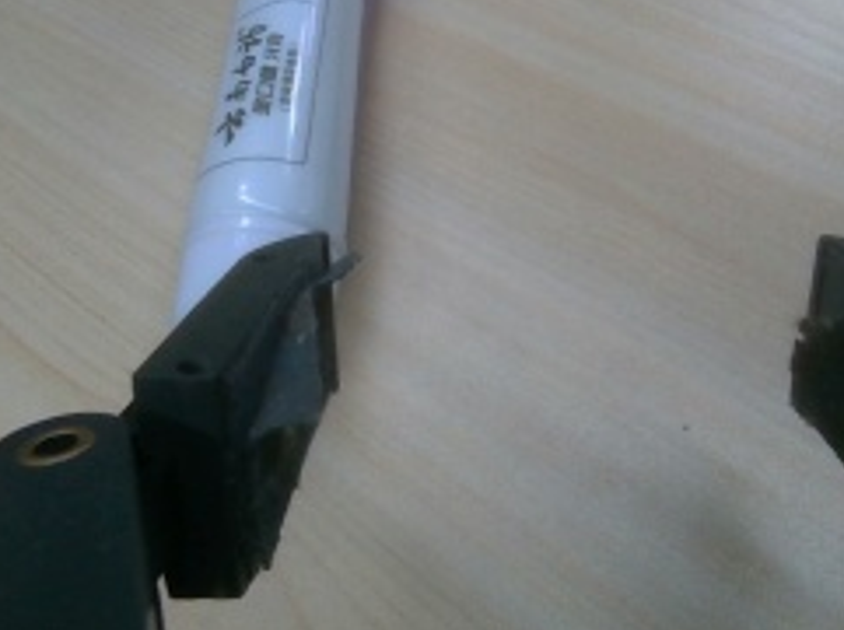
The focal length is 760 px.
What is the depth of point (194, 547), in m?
0.07
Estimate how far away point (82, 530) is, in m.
0.06
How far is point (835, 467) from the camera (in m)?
0.14
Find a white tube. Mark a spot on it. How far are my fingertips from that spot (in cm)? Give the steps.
Where the fingertips would meet: at (559, 275), depth: about 11.2 cm
White tube: at (274, 162), depth: about 14.3 cm
Forward = object depth - fingertip depth = 14.3 - 11.2 = 3.1 cm
Right of the fingertips: about -5.1 cm
Down from the fingertips: about -1.9 cm
Total distance = sqrt(forward^2 + right^2 + down^2) = sqrt(3.1^2 + (-5.1)^2 + (-1.9)^2) = 6.3 cm
